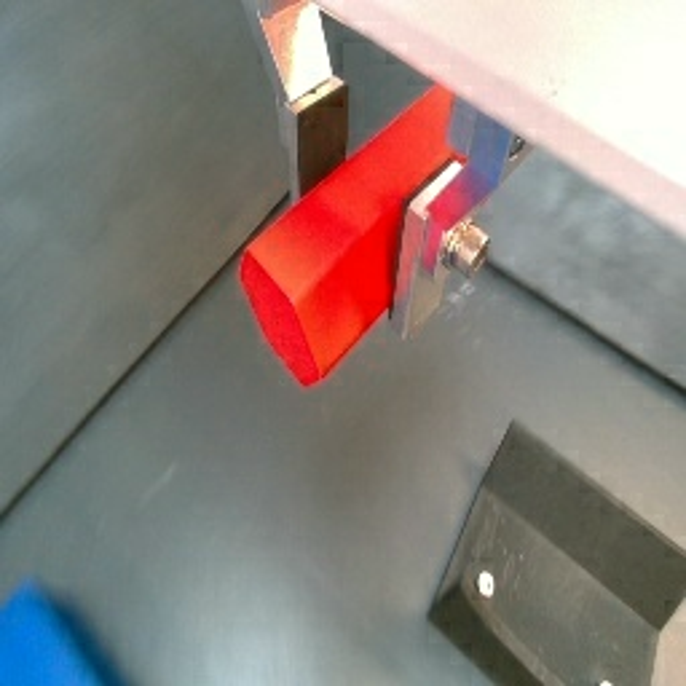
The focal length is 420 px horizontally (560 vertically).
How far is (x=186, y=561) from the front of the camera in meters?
0.269

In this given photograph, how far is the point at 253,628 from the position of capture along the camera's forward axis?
0.254 metres

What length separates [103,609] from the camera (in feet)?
0.837

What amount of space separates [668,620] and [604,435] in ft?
0.312

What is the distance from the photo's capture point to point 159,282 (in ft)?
1.087

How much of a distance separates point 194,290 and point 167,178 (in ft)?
0.229

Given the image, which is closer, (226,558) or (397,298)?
(397,298)

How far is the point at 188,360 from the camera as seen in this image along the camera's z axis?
0.332 m

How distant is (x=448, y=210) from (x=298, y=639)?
0.218 m

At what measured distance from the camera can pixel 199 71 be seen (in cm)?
34.6

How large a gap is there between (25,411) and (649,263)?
1.528ft

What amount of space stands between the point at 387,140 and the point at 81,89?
259 millimetres

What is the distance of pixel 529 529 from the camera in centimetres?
27.7

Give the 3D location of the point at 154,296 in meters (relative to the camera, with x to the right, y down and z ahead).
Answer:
(-0.142, -0.029, 0.329)

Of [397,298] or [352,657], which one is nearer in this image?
[397,298]

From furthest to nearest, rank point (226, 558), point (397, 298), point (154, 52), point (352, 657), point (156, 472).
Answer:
point (154, 52)
point (156, 472)
point (226, 558)
point (352, 657)
point (397, 298)

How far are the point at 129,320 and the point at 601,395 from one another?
37.0 cm

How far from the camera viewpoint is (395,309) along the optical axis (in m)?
0.143

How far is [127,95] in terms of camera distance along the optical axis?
31.2cm

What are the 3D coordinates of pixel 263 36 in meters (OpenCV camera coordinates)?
(-0.021, -0.069, 0.123)

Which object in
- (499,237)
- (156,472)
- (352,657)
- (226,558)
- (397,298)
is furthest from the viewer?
(499,237)

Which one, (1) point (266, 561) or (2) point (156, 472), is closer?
(1) point (266, 561)

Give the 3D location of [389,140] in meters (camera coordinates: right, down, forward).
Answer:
(0.019, -0.055, 0.148)
